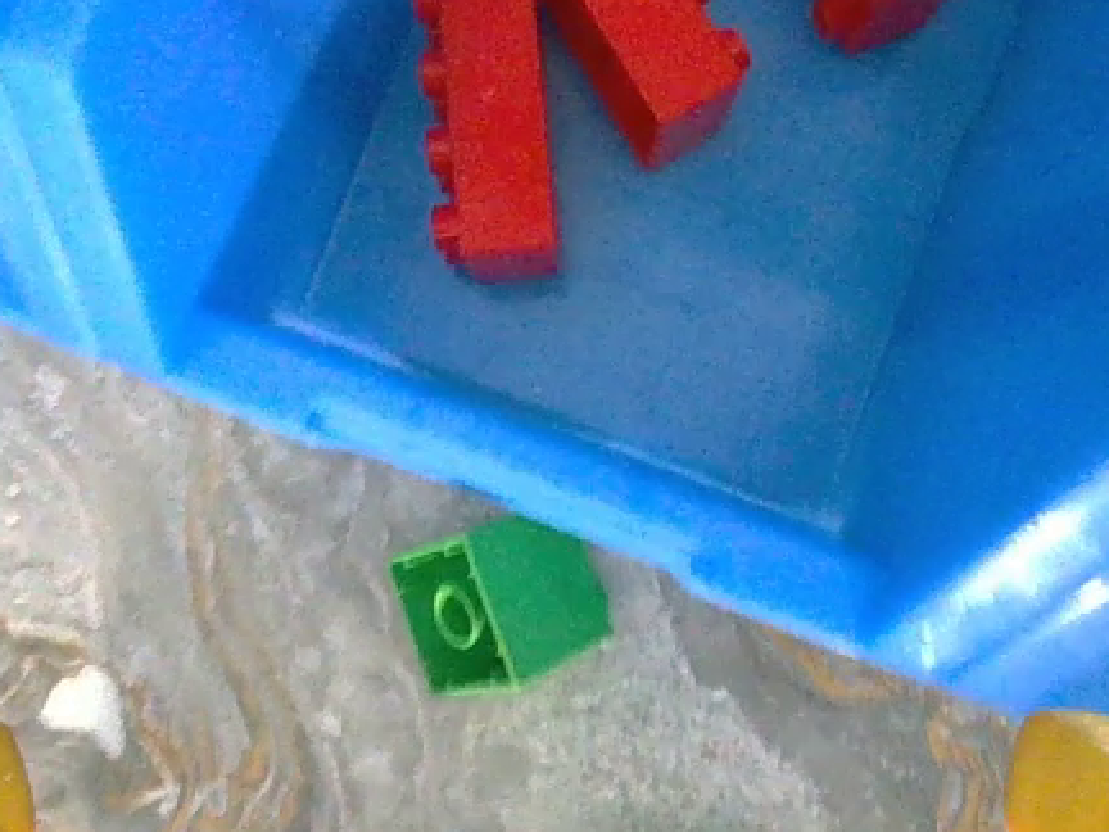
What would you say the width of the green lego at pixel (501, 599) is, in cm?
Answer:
4.0 cm
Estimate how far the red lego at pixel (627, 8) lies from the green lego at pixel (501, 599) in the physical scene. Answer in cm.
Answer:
11.9 cm
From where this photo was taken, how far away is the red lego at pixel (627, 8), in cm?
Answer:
19.9 cm
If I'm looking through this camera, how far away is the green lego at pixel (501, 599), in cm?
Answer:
19.6 cm
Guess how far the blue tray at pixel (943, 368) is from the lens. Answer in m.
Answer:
0.179 m
